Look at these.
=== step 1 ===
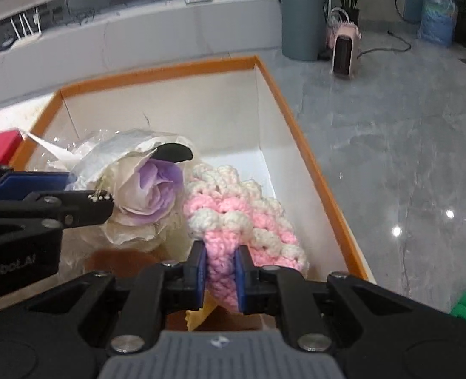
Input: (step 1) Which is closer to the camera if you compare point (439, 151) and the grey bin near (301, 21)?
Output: point (439, 151)
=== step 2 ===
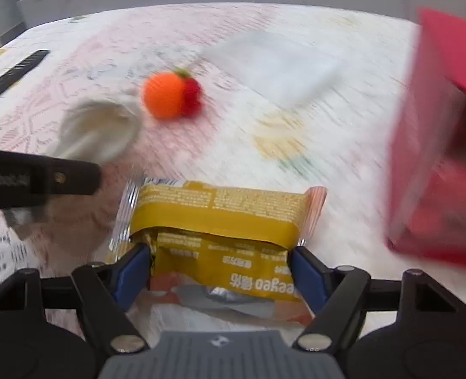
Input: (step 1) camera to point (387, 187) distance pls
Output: 86.7 centimetres
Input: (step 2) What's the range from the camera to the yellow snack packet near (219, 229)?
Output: 12.8 centimetres
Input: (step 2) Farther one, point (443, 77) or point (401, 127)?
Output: point (401, 127)
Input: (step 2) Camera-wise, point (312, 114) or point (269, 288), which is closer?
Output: point (269, 288)
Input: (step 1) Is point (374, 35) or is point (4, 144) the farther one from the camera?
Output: point (374, 35)
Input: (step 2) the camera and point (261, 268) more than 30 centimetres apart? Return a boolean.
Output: false
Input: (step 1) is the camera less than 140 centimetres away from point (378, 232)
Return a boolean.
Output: true
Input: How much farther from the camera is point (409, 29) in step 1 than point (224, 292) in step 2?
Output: 169.2 centimetres
